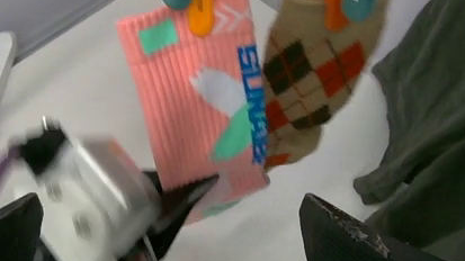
Sideways adjustment for the pink sock?
Answer:
right 1.5 cm
Along the approach direction, how far must the gripper still advance to reach the pink sock?
A) 6.7 cm
B) 11.6 cm
Answer:
B
